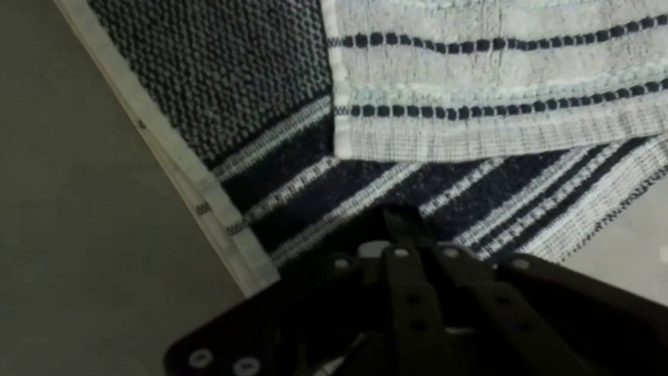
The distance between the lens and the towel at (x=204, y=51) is 0.163 m.
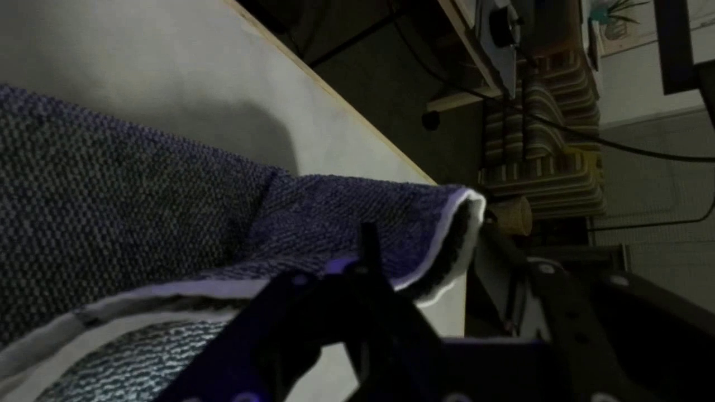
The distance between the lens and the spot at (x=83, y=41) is 0.202 m.
